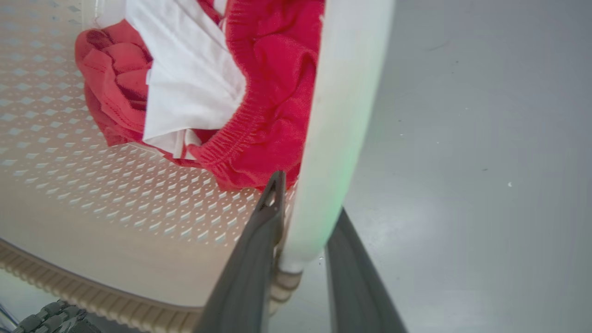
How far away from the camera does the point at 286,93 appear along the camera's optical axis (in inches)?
6.78

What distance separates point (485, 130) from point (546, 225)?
0.375ft

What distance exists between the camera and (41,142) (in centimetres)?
20.1

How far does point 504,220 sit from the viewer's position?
0.21 metres

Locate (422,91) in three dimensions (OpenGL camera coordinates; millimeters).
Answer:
(114, 64, -197)

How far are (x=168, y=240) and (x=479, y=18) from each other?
0.28 meters

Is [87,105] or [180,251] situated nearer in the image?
[180,251]

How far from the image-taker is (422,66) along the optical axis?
19.2cm

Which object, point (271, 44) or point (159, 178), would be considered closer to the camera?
point (271, 44)

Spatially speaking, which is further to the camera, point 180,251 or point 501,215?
point 501,215

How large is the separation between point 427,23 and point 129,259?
272 mm

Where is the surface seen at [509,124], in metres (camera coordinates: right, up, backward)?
(0.187, 0.034, -0.189)

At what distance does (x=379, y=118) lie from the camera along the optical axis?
213 mm

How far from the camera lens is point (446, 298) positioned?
24.9cm

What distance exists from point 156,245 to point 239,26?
156 millimetres

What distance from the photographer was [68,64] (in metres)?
0.23

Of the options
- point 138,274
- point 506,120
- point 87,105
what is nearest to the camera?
point 138,274

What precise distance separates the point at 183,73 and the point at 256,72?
5.2cm

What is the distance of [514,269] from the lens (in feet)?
0.73

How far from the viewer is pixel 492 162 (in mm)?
201

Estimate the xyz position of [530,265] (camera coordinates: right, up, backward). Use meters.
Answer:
(0.243, -0.104, -0.219)

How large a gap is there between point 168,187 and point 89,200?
2.22 inches

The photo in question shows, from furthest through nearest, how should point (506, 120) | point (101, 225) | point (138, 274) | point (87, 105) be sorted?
point (87, 105), point (506, 120), point (101, 225), point (138, 274)
